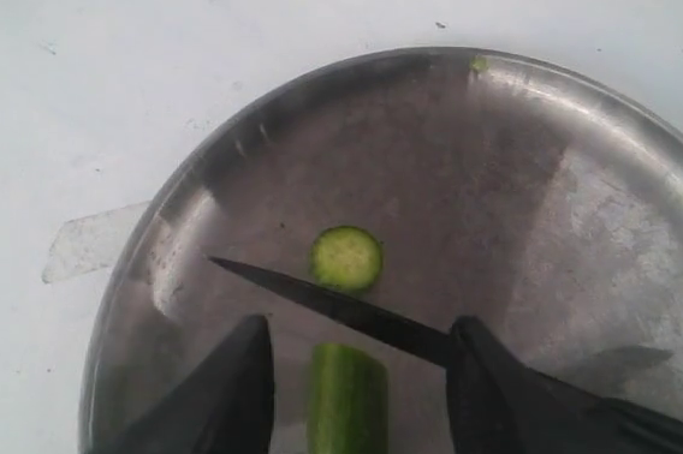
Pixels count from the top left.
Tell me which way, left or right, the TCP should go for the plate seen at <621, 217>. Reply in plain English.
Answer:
Relative to the end effector, the plate seen at <621, 217> falls on the right.
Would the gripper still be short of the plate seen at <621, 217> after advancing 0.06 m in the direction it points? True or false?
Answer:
True.
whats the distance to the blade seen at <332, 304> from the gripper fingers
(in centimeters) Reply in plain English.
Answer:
The straight-line distance between the gripper tips and the blade seen at <332, 304> is 8.7 cm.
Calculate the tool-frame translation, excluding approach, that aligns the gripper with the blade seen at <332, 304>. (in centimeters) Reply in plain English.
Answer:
The in-plane displacement from the gripper axis to the blade seen at <332, 304> amounts to 1.0 cm left and 3.4 cm down.
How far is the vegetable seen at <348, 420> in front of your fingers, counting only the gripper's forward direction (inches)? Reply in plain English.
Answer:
Only counting the approach direction, the vegetable seen at <348, 420> is forward of the fingertip plane by 1.4 in.
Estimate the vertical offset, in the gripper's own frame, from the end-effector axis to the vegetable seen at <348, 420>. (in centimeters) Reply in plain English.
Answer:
The TCP, moving up or down in the end effector's frame to center on the vegetable seen at <348, 420>, needs to go 4.7 cm down.
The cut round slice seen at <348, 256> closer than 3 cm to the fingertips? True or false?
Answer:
False.
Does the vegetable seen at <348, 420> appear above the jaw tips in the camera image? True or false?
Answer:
False.
